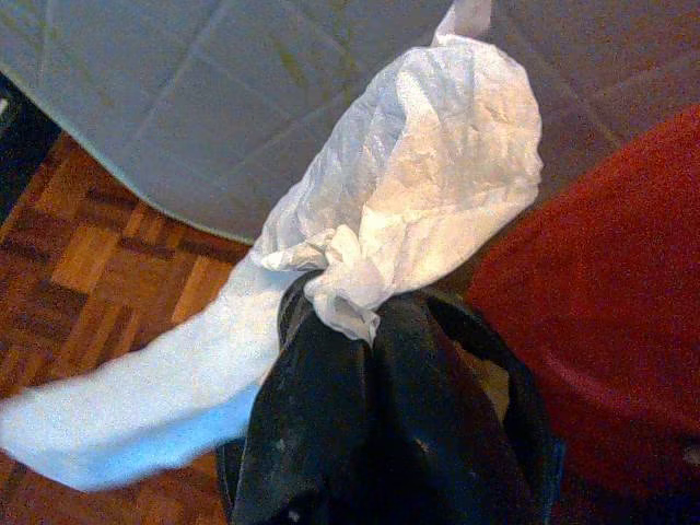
What's the straight distance from the surface at (504, 405) over to the surface at (373, 162)?

38.8 cm.

Using depth, how far is the surface at (513, 104) from the surface at (67, 299)?

91.2 cm.

Guess how far the surface at (45, 229) is from the lens.

87.2 cm.

Along the viewing direction, how far away is the surface at (504, 405)?

42.5 cm.

